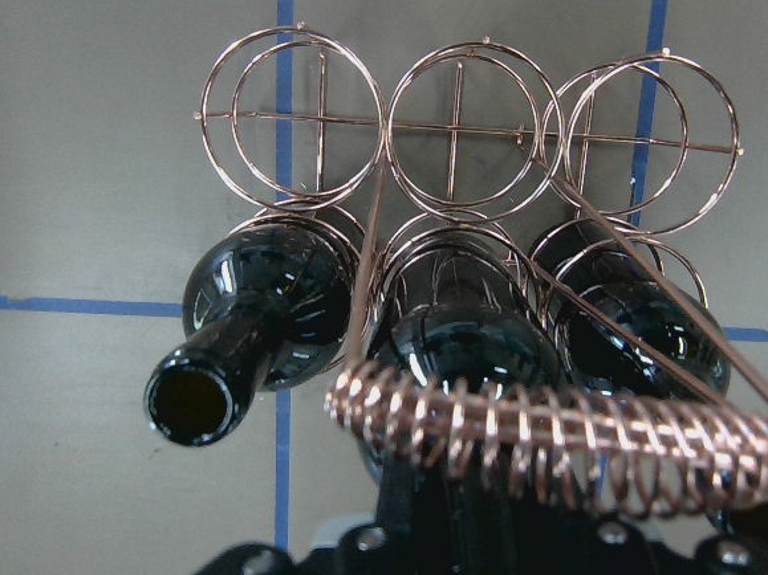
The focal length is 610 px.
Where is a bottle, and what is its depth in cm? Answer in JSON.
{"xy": [267, 300], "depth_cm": 23.7}
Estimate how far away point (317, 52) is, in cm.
38.8
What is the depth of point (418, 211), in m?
0.411
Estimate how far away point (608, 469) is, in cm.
10.1
